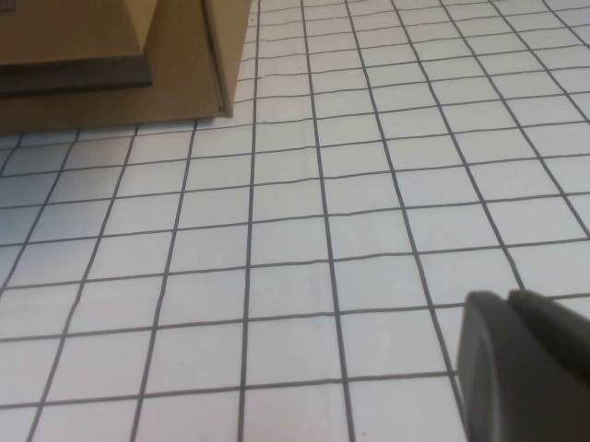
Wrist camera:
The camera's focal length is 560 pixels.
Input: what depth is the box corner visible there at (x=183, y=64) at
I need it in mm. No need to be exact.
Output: The depth at the box corner visible there at (x=183, y=64) is 432 mm.
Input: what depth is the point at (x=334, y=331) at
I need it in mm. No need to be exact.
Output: The depth at the point at (x=334, y=331) is 282 mm.
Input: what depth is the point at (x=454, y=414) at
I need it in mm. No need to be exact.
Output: The depth at the point at (x=454, y=414) is 243 mm.
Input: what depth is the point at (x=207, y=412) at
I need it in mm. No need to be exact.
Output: The depth at the point at (x=207, y=412) is 254 mm.
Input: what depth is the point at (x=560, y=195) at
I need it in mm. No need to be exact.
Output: The depth at the point at (x=560, y=195) is 349 mm.
